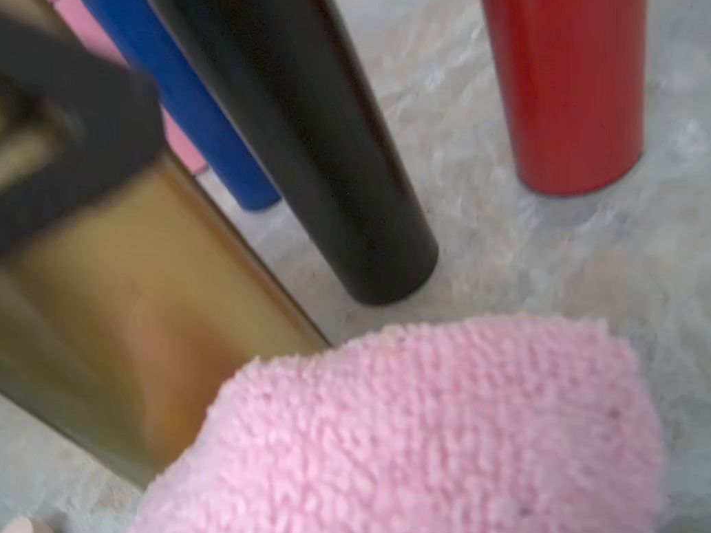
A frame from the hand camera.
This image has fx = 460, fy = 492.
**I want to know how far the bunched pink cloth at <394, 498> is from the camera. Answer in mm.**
57 millimeters

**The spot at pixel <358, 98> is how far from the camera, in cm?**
21 centimeters

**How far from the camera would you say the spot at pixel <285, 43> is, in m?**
0.18 meters

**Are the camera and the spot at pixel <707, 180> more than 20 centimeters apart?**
yes

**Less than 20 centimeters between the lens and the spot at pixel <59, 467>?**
no

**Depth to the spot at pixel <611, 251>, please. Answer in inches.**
10 inches

